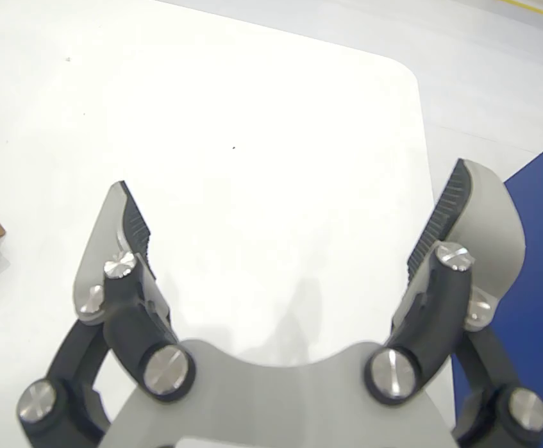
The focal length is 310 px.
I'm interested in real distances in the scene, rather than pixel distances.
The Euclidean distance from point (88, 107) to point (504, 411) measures 0.40 metres.
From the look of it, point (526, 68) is 1.75 metres from the camera.
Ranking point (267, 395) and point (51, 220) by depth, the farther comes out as point (51, 220).
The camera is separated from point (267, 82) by 0.38 metres.
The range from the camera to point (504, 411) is 0.07 metres.
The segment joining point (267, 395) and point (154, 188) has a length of 0.27 metres.
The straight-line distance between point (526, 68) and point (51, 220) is 2.53 metres.
